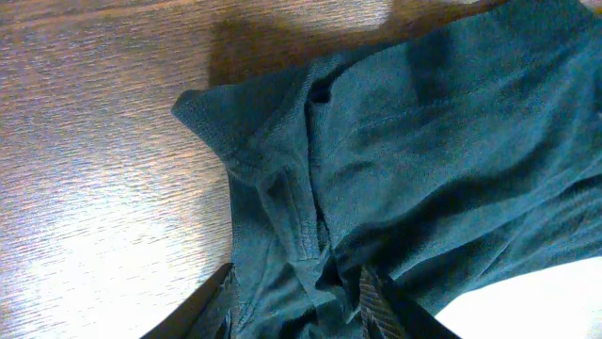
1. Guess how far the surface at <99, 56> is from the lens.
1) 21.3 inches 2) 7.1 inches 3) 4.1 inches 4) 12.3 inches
3
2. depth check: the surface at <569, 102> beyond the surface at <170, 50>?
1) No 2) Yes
2
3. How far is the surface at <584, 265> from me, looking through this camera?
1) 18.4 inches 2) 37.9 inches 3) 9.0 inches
3
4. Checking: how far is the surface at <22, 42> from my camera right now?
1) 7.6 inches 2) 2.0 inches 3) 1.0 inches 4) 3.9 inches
4
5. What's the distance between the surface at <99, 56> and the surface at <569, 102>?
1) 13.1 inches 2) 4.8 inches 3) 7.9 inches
3
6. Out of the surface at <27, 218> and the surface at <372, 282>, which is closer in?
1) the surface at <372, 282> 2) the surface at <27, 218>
1
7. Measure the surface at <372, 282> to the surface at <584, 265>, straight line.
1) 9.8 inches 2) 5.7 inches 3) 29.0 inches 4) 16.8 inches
1
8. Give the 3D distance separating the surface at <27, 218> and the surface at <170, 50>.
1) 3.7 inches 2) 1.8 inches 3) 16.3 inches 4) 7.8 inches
1
